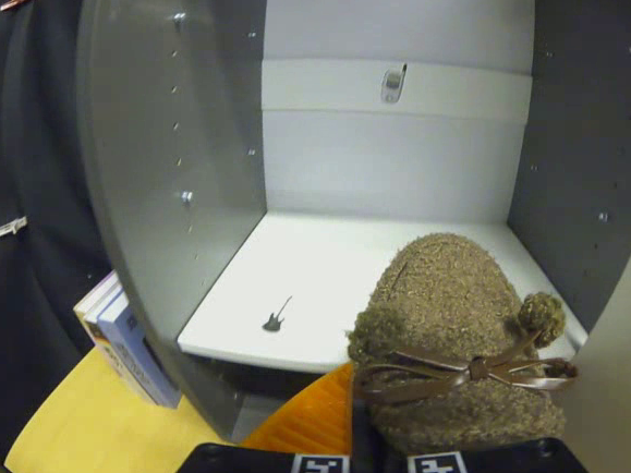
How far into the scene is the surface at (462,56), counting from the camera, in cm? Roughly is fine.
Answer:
about 35 cm
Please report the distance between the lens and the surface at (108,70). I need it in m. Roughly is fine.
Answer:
about 0.17 m
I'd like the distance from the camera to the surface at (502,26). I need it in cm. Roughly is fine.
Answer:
about 32 cm
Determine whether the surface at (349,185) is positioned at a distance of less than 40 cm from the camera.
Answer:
no
